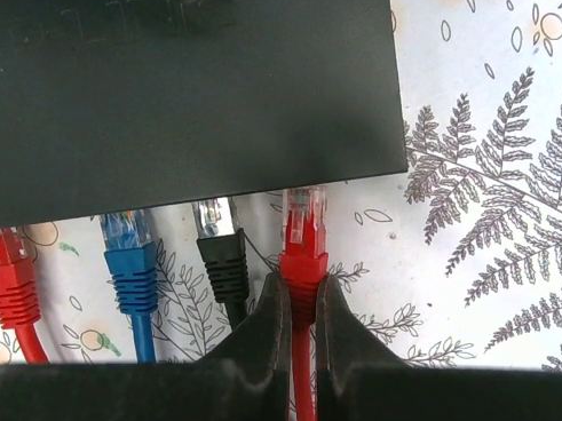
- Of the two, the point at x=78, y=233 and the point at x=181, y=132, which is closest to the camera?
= point at x=181, y=132
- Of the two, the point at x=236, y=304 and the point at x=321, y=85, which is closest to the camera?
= point at x=321, y=85
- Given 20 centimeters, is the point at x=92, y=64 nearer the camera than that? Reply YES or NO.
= YES
